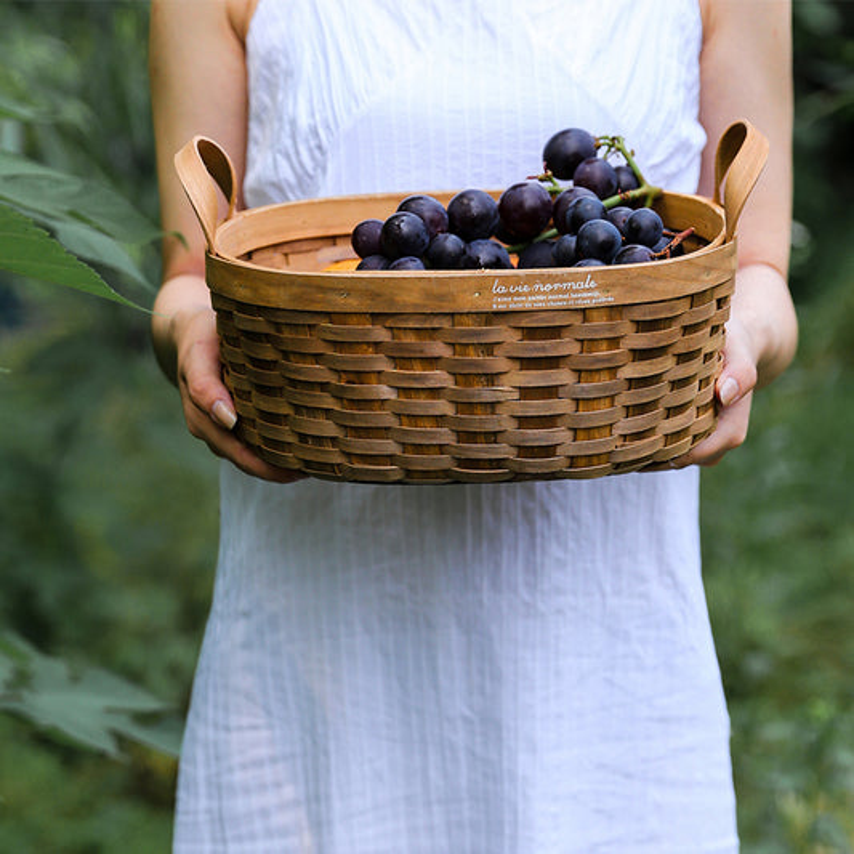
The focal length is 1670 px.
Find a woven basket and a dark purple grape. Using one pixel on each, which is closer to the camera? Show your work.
Woven basket: at (465, 343), depth: about 87.7 cm
Dark purple grape: at (524, 209), depth: about 97.6 cm
Compare the depths: 87.7 < 97.6
Closer: woven basket
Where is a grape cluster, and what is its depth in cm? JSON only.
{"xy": [531, 218], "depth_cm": 98.0}
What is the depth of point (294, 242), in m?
1.085
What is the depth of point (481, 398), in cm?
88.9
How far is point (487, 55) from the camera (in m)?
1.137
